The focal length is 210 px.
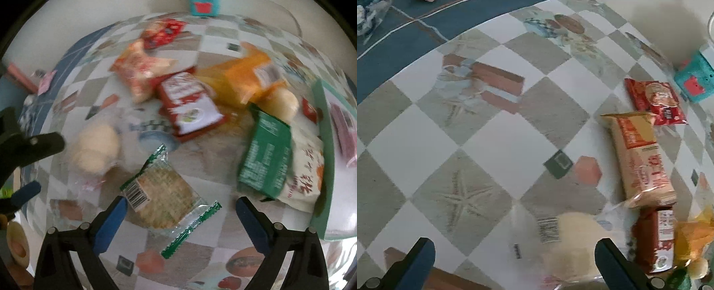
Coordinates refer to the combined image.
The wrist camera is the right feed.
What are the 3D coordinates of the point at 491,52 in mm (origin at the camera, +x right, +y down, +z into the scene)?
(-46, -108, 215)

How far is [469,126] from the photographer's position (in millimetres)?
174

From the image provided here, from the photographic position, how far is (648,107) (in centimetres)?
23.9

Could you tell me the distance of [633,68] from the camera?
0.291 m

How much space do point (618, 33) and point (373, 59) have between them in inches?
15.30

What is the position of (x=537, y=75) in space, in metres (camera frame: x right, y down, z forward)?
(0.004, -0.078, 0.219)

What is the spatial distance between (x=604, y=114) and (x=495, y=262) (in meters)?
0.174

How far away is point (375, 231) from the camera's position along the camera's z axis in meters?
0.117

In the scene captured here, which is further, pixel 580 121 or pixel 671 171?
pixel 671 171

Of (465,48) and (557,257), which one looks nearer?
(557,257)

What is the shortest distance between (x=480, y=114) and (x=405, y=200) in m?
0.099

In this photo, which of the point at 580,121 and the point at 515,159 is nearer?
the point at 515,159

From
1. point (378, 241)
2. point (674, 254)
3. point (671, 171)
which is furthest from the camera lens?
point (671, 171)

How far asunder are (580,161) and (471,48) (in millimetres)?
172

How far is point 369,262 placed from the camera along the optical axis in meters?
0.104

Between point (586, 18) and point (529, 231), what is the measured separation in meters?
0.353

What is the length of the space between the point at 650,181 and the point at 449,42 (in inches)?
10.28

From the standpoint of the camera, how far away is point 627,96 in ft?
0.834

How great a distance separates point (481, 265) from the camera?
0.134 meters

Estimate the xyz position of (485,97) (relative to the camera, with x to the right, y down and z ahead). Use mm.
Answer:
(-46, -47, 190)

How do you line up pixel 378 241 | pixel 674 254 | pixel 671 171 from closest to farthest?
1. pixel 378 241
2. pixel 674 254
3. pixel 671 171

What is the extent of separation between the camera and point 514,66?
0.215 metres

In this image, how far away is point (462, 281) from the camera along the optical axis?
0.124 metres
